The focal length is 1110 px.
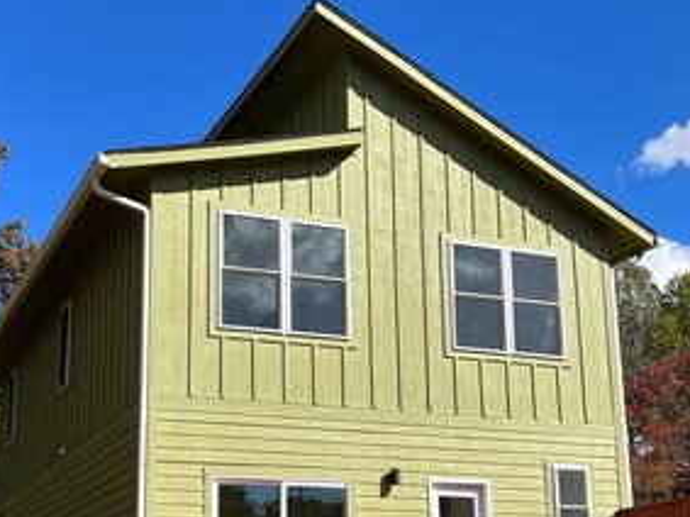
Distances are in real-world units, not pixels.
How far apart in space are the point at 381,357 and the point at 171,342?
243 centimetres

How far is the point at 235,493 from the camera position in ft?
37.5

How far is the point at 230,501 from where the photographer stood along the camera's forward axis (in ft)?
37.3

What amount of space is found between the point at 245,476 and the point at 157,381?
4.40 ft

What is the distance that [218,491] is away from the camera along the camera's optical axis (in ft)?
37.2

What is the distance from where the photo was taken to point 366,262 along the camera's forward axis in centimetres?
1276

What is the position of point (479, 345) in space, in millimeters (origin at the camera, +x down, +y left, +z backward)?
(1034, -1590, -13089)

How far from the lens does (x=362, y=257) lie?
12.8 metres

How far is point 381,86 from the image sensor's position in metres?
13.6

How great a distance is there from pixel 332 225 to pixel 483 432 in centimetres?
295

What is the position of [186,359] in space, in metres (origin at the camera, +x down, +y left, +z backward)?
(1.07, 1.66, -11.56)

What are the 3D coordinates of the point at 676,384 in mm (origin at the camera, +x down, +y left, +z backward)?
(4389, -11547, -38268)

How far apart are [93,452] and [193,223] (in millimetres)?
3110

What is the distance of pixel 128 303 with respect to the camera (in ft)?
39.9

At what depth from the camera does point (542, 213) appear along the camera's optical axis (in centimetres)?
1401

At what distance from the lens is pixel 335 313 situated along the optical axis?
1247 centimetres
